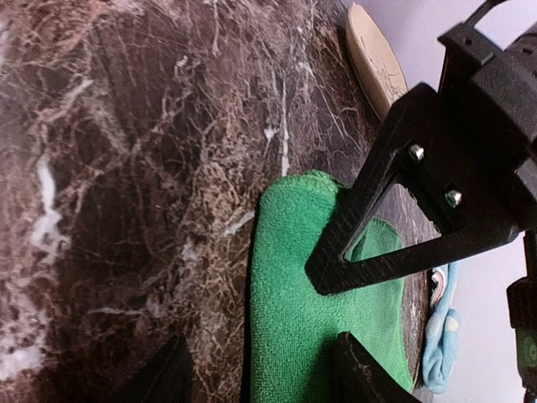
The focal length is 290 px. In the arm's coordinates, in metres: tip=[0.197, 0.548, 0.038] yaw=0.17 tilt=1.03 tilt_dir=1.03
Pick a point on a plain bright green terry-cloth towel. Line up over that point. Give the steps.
Plain bright green terry-cloth towel: pixel (297, 322)
Where the gripper would land: (219, 338)
Offset right in the picture ≈ 0.016 m
Offset up in the picture ≈ 0.007 m
Picture right, in the arm's axes = (cos(yaw), sin(yaw)) = (cos(0.17), sin(0.17)) = (0.986, 0.169)
Picture up, in the arm's axes = (-sin(yaw), cos(yaw)) = (-0.169, 0.986)
Move = offset right × picture right + offset up × picture up = 0.016 × (0.986, 0.169) + 0.007 × (-0.169, 0.986) = (0.015, 0.010) m
Target = tip + move = (0.197, 0.548) + (0.015, 0.010) = (0.212, 0.558) m
Length of the move = √(0.015² + 0.010²) = 0.018 m
Lined up to begin with (within 0.02 m)? 0.018 < 0.02, so yes
